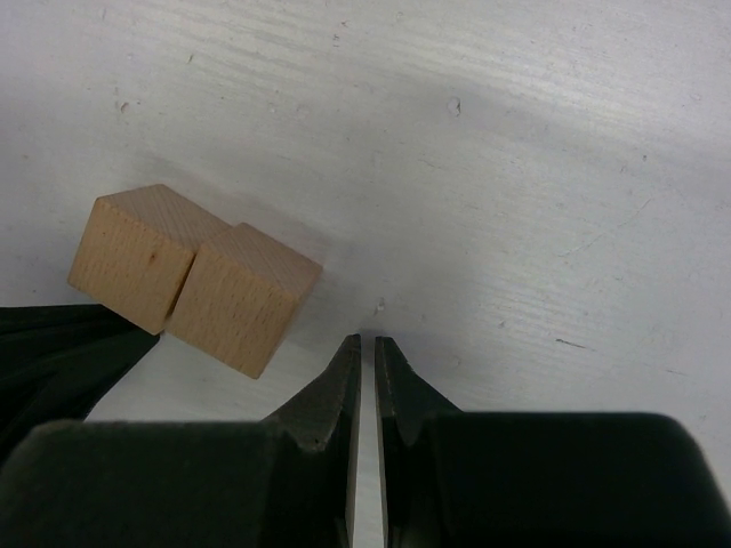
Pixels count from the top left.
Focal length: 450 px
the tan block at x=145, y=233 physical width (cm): 3
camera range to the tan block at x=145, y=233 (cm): 12
